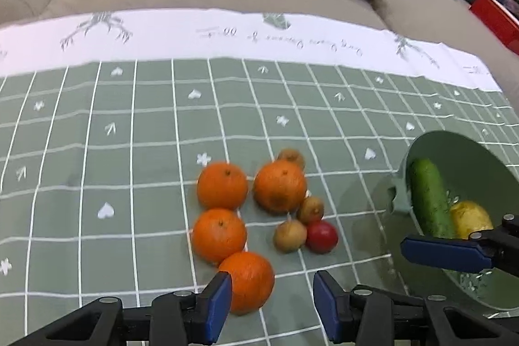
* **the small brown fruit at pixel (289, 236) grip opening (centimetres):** 3
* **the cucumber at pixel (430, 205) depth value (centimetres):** 30
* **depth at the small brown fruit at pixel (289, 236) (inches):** 11
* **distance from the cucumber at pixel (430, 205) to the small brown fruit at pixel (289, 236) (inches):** 5
